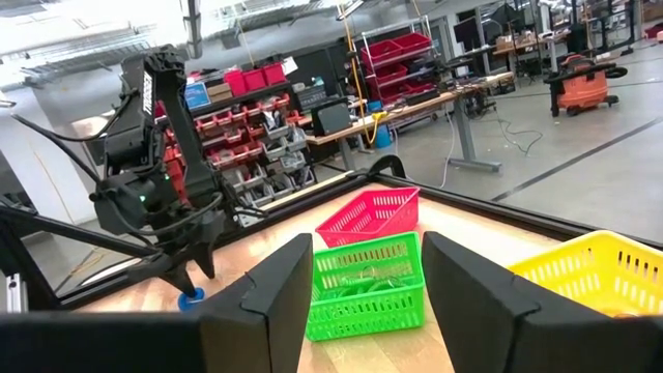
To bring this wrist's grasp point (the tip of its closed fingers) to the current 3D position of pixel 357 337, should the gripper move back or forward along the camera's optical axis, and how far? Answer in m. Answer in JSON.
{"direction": "forward", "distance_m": 0.239}

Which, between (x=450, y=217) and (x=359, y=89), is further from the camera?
(x=359, y=89)

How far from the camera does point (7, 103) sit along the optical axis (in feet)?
13.268

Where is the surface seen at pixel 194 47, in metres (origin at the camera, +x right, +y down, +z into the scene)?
(-1.813, -1.850, 4.333)

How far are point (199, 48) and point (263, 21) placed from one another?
0.973 meters

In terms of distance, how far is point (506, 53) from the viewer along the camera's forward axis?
17.278 feet

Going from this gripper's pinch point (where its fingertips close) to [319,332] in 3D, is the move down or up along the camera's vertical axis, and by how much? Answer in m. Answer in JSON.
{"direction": "down", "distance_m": 0.132}

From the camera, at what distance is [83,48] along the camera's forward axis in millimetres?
4142

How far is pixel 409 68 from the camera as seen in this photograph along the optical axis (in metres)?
5.198

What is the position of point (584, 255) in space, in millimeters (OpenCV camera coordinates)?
(230, 61, 302)

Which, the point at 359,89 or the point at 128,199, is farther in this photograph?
the point at 359,89

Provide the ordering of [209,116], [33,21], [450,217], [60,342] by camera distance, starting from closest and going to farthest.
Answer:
[60,342]
[450,217]
[209,116]
[33,21]

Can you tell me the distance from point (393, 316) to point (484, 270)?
0.921ft

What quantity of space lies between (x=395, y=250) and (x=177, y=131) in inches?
19.79

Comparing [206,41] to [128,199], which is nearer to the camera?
[128,199]

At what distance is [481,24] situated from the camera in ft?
15.966

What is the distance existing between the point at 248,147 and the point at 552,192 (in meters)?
2.100

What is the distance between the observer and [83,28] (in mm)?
3795

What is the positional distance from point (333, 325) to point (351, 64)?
4.949 m

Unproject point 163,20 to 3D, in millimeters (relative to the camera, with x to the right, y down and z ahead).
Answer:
(-2104, -2088, 4096)

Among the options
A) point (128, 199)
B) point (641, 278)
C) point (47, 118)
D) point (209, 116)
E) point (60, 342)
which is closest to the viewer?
point (60, 342)

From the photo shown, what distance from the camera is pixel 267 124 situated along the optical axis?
2255mm

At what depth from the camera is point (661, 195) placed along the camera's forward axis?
1.850 meters

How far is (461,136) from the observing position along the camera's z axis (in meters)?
3.040

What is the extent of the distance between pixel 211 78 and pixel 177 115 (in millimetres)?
1706

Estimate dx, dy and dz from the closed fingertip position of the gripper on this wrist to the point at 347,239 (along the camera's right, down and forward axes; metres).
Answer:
(0.010, 0.054, 0.366)

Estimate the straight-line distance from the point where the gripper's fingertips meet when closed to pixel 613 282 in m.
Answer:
0.307
